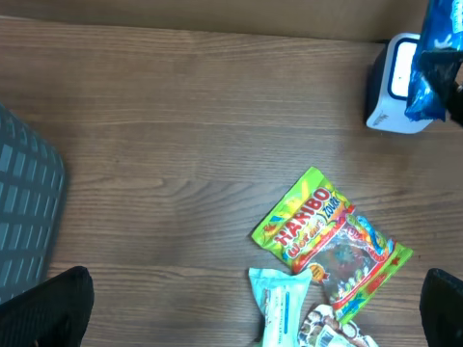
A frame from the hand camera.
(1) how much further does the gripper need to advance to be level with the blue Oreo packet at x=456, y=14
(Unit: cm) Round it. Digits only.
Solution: 29
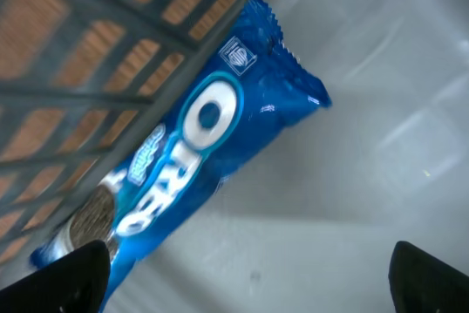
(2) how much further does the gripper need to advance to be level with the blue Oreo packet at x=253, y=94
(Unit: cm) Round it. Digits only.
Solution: 5
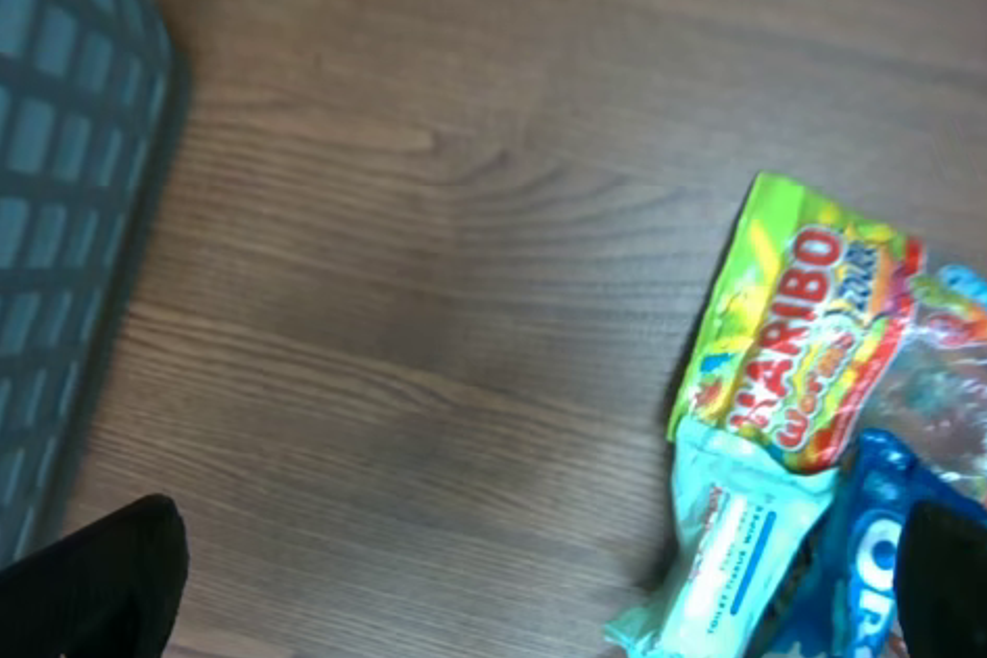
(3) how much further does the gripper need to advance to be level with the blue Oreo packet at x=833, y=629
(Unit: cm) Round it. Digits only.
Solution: 13
